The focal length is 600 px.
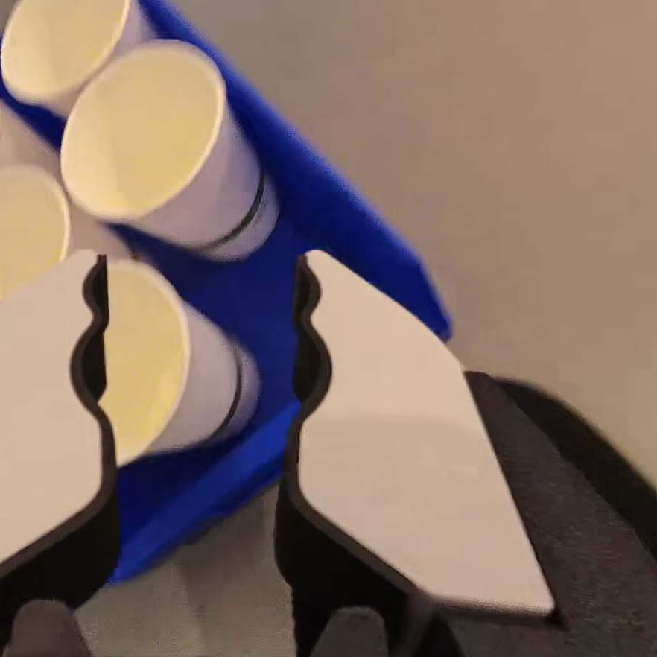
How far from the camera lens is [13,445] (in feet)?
0.238

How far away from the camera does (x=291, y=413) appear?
27.5 centimetres

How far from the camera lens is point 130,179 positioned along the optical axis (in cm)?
26.2

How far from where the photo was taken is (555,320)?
308mm

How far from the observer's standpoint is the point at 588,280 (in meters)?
0.308

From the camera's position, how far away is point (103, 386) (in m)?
0.107

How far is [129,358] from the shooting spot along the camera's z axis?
0.245 metres

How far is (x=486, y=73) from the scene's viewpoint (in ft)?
1.125
